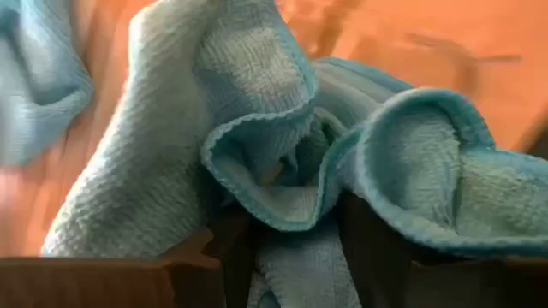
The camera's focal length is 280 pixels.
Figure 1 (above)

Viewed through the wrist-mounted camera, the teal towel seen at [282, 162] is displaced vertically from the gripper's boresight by 0.8in up.
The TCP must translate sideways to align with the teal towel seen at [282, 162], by 0.3in left.
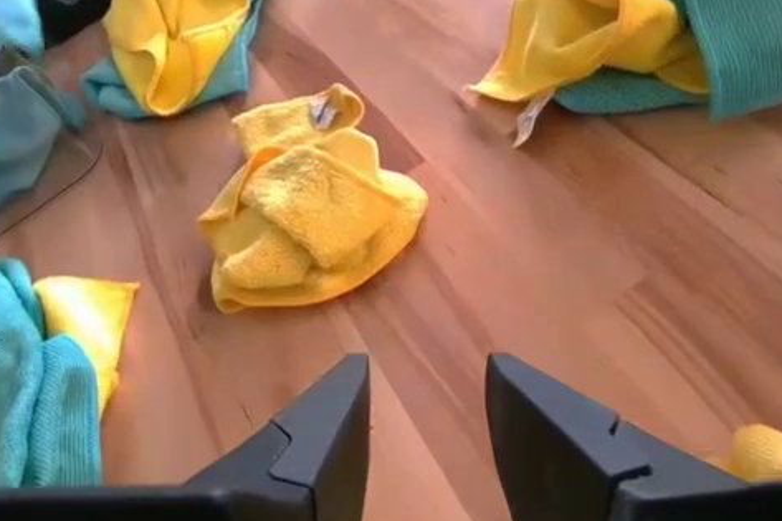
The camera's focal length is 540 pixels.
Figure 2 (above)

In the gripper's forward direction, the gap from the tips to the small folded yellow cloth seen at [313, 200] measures 7.0in.
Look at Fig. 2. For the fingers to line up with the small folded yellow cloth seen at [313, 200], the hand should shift 1.9in left.
